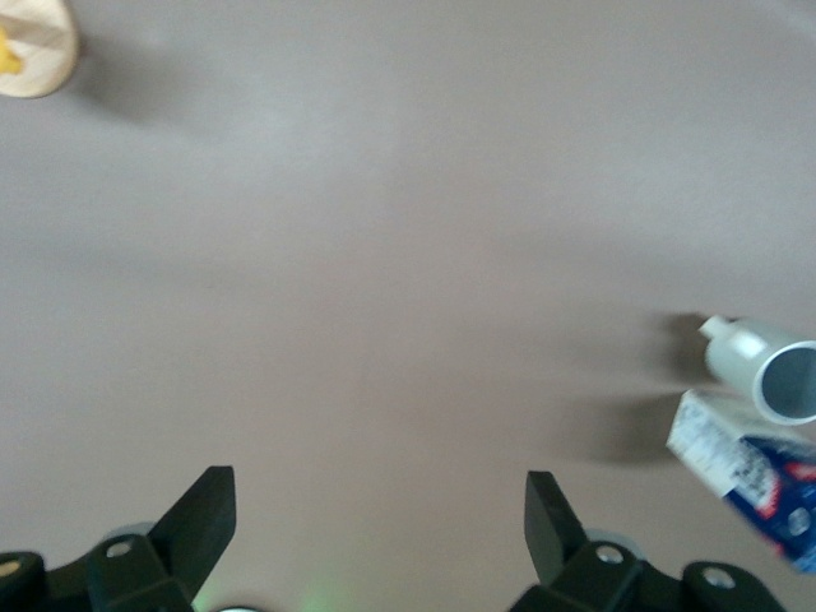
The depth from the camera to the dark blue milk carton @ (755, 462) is 45 centimetres.
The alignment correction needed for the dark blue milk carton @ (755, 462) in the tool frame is 33 centimetres right and 10 centimetres down.
